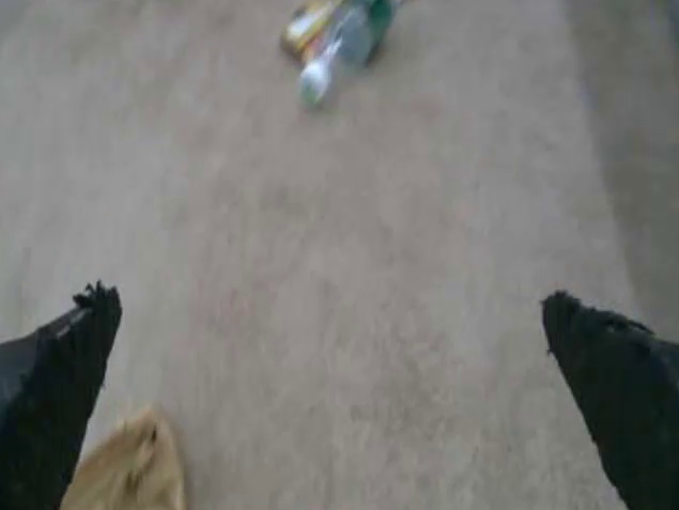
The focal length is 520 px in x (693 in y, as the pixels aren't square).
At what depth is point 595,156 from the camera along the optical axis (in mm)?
567

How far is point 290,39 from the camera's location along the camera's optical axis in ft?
2.22

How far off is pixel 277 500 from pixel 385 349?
0.13 metres

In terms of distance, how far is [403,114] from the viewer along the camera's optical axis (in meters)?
0.61

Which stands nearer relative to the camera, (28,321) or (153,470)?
(153,470)

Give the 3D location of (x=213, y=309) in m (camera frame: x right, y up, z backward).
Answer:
(-0.114, -0.037, -0.462)

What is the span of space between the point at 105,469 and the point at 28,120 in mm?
449

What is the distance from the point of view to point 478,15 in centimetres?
72.9

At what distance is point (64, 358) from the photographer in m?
0.09

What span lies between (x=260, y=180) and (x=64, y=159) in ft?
0.77

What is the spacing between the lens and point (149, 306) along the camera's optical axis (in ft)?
1.52

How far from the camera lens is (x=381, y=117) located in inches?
24.09

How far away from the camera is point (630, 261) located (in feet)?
1.60

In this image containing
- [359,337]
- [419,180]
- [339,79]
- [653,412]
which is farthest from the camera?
[339,79]

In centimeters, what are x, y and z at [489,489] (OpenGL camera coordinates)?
(10.6, -12.6, -37.2)

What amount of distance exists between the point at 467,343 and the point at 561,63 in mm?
355

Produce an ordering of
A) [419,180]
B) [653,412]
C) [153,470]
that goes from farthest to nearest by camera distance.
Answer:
[419,180], [153,470], [653,412]

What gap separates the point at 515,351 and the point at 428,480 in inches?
4.67

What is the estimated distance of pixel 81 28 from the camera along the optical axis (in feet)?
2.45

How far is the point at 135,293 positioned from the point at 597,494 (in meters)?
0.40

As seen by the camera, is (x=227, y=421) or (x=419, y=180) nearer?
(x=227, y=421)

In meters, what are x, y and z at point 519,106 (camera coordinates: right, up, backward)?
(0.200, 0.124, -0.618)

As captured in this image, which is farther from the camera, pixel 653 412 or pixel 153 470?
pixel 153 470
